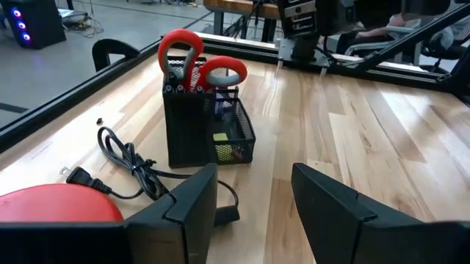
Input: The red-handled scissors at (183, 36) vs the organizer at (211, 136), closer to tool tip? Answer in a sentence.
Output: Go with the red-handled scissors.
